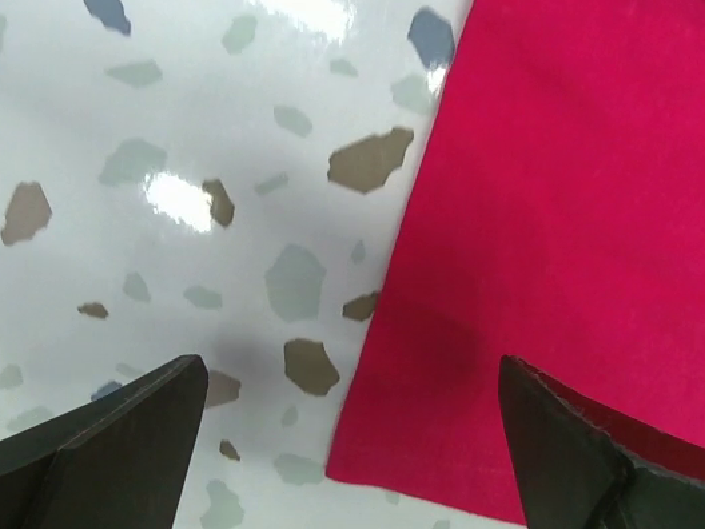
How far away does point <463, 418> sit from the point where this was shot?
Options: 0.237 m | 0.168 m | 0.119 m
0.168 m
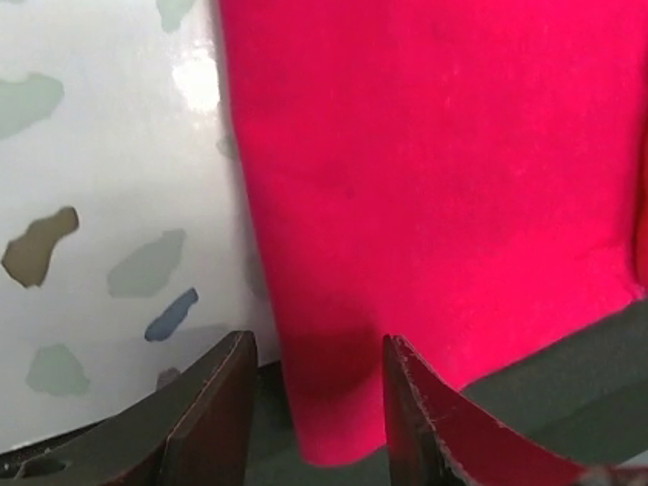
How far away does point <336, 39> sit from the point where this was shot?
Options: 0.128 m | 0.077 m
0.128 m
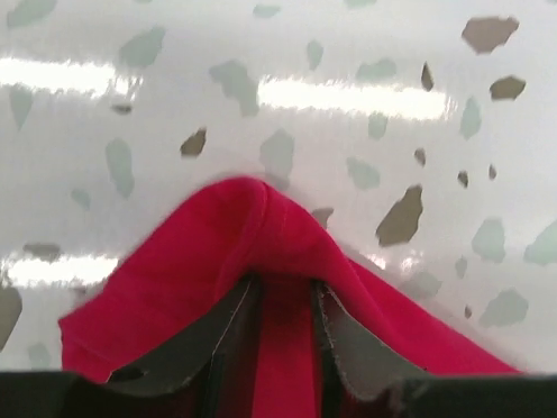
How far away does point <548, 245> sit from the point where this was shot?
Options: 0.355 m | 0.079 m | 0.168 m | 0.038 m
0.168 m
